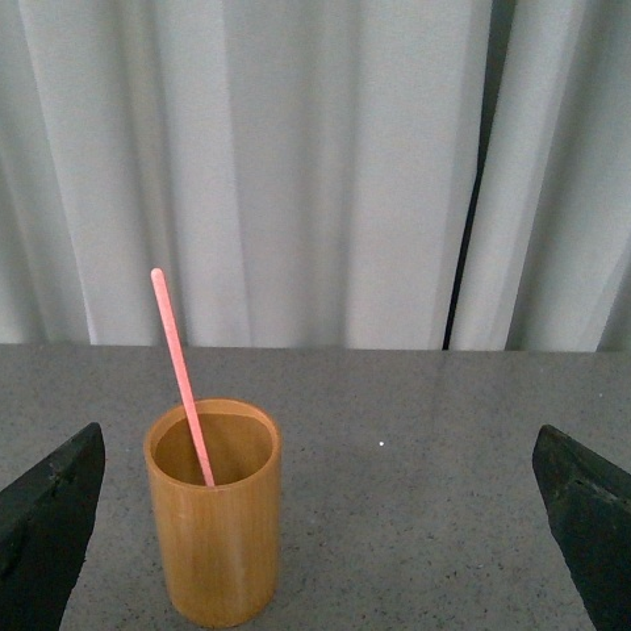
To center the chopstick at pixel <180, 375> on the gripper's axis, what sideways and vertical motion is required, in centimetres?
left: 6.3 cm, then down: 12.5 cm

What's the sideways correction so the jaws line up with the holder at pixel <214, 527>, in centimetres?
left: 3.7 cm

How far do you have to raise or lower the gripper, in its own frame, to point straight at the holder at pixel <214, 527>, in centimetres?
down: 17.3 cm

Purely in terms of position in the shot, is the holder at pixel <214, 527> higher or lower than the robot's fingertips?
lower

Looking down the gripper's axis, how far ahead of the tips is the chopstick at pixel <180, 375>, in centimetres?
19.3 cm

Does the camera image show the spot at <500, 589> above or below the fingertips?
below

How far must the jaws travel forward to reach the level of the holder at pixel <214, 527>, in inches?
4.6 in

